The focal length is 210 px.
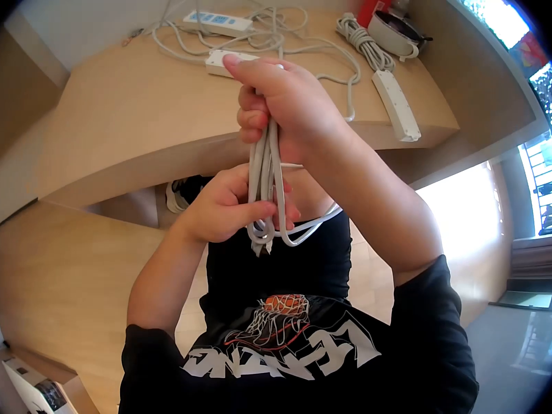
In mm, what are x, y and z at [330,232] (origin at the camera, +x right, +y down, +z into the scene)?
(113, 51, 430)

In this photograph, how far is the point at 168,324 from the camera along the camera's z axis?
25.9cm

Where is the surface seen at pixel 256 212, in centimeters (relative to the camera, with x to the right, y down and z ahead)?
(-2.1, 0.5, 22.7)

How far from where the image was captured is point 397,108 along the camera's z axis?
0.353m

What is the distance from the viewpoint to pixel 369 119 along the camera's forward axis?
376 millimetres

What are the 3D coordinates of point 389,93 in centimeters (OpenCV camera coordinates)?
(24.5, -24.6, 35.9)

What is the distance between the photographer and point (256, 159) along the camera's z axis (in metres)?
0.205

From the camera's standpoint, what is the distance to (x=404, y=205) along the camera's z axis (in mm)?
187

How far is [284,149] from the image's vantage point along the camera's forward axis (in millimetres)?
190

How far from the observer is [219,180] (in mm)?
223

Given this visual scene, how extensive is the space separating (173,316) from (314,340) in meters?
0.214

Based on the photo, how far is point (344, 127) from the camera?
0.529ft

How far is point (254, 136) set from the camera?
0.582ft
